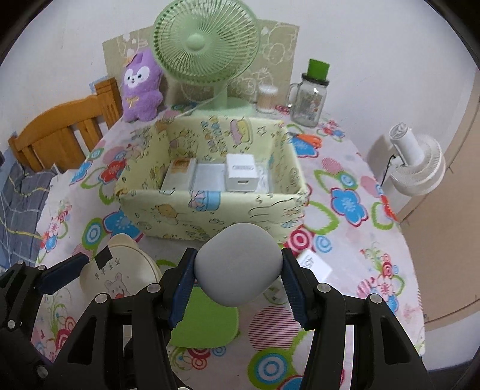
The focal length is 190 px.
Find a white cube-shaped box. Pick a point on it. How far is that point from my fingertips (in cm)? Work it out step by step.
Where the fingertips would meet: at (240, 256), depth: about 12.9 cm
White cube-shaped box: at (240, 174), depth: about 22.5 cm
Forward = object depth - fingertip depth = 22.5 - 12.9 = 9.6 cm
Right of the fingertips: about 0.1 cm
Down from the fingertips: about -7.5 cm
Total distance = sqrt(forward^2 + right^2 + down^2) = sqrt(9.6^2 + 0.1^2 + (-7.5)^2) = 12.2 cm
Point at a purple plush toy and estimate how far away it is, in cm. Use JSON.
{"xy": [142, 96], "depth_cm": 38.9}
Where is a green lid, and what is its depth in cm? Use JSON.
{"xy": [317, 68], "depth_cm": 31.6}
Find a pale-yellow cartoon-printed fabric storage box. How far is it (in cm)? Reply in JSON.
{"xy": [175, 214], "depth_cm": 17.5}
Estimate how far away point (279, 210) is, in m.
0.172
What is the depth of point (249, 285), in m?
0.096
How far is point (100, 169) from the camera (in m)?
0.319
